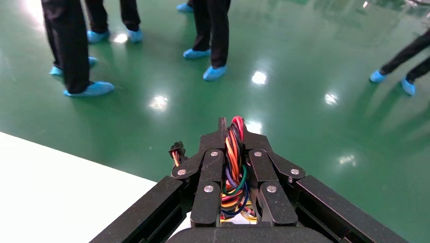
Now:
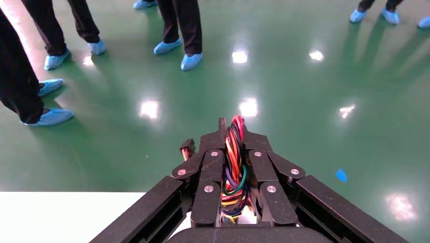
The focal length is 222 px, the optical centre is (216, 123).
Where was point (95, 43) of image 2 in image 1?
[134, 31]
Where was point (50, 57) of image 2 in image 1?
[91, 33]
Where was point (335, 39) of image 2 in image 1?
[351, 91]
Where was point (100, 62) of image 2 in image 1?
[133, 49]
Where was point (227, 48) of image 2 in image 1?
[249, 71]
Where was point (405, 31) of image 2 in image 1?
[419, 104]
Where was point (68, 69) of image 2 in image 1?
[102, 47]
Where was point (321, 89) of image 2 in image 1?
[324, 134]
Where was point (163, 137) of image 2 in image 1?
[168, 135]
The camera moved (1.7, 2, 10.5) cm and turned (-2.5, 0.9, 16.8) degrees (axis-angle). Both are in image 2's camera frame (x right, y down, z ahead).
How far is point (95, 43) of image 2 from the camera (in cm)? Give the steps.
Match in image 1: (134, 31)
Lens distortion: small
Corrected for the turn = (134, 31) rotated by (2.5, -0.9, -16.8) degrees = (104, 48)
Shift in x = 104 − 95 = 9 px, too small to triangulate
Depth ≈ 200.4 cm
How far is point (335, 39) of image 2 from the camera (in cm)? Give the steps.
Match in image 1: (351, 91)
Lens distortion: small
Corrected for the turn = (351, 91) rotated by (2.5, -0.9, -16.8) degrees = (331, 44)
Shift in y = 44 − 39 = 5 px, too small to triangulate
Depth ≈ 214.4 cm
